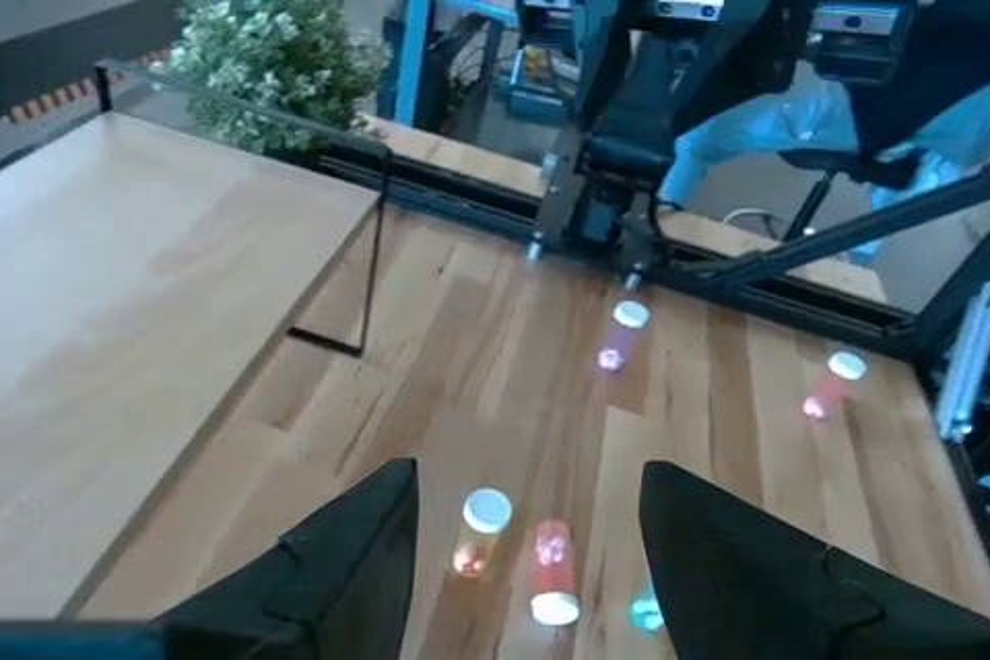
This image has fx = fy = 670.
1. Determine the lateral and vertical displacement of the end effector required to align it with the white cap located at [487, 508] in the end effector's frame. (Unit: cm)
It's 0.7 cm left and 14.9 cm down in the gripper's frame.
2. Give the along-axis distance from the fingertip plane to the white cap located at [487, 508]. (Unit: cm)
Around 24.2 cm forward.
